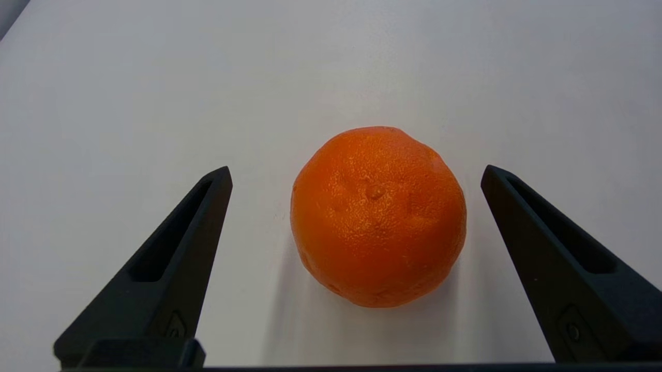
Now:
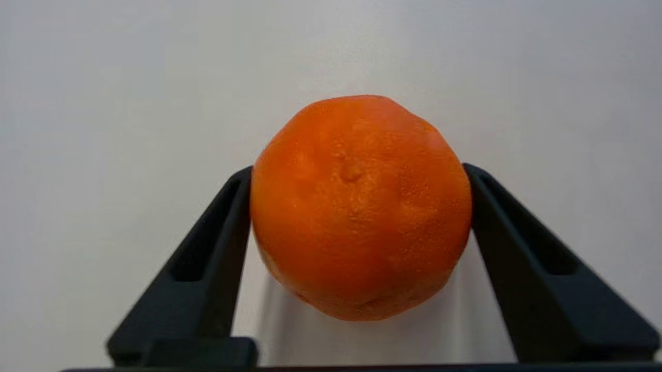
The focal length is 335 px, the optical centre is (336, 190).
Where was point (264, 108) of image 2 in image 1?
[292, 123]
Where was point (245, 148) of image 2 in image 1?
[277, 158]
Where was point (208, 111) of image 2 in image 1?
[243, 126]
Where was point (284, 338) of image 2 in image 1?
[313, 321]
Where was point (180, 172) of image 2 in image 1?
hidden
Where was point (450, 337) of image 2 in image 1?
[455, 322]
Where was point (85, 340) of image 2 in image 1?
hidden
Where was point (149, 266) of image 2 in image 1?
hidden
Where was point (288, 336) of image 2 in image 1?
[316, 320]
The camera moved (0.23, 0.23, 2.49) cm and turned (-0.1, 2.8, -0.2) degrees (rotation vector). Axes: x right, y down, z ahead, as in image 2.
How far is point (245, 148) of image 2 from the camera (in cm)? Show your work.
In image 1: (277, 158)
Lens distortion: small
With the camera's turn undone = (277, 158) rotated by (0.1, -2.8, 0.2) degrees = (260, 157)
Disparity in x = 260 - 245 = 15 px
Pixels from centre = 260 - 336 = -76 px
Depth = (focal length * move right - pixels from centre * move ahead) / disparity = (335 * 0.23 - (-76) * 2.49) / 15 = (77.05 - (-189.24)) / 15 = 266.29 / 15 = 17.8 cm
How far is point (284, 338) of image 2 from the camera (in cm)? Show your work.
In image 1: (313, 321)
Lens distortion: small
With the camera's turn undone = (313, 321) rotated by (0.1, -2.8, 0.2) degrees = (296, 321)
Disparity in y = 321 - 338 = -17 px
Pixels from centre = 321 - 190 = 131 px
Depth = (focal length * move down - pixels from centre * move ahead) / disparity = (335 * 0.23 - 131 * 2.49) / (-17) = (77.05 - 326.19) / (-17) = -249.14 / (-17) = 14.7 cm
